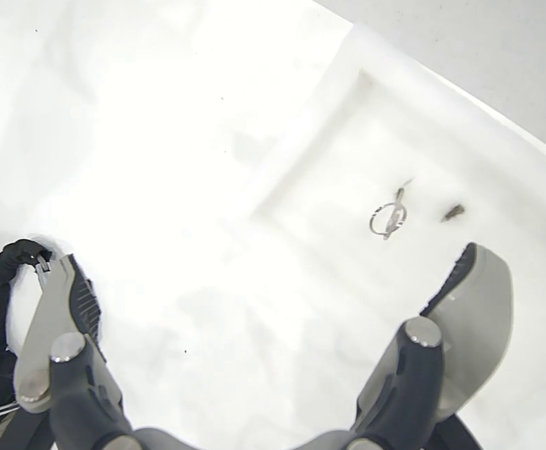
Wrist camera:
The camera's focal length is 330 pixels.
Can you tell how far point <154, 406> is from the camera, in inches? Answer in a sentence.
Answer:
I'd estimate 14.6 inches.
Can you tell how far point <234, 160> is from the camera, in inches? Answer in a sentence.
Answer:
I'd estimate 11.4 inches.
Can you tell how far point <194, 412> is from the camera, in inches? Answer in a sentence.
Answer:
I'd estimate 13.9 inches.
Can you tell how far point <407, 206> is from the camera, in inches? Answer in a sentence.
Answer:
I'd estimate 9.2 inches.
Can you tell how far point <363, 172> is from the camera, in inches? Answer in a sentence.
Answer:
I'd estimate 9.5 inches.
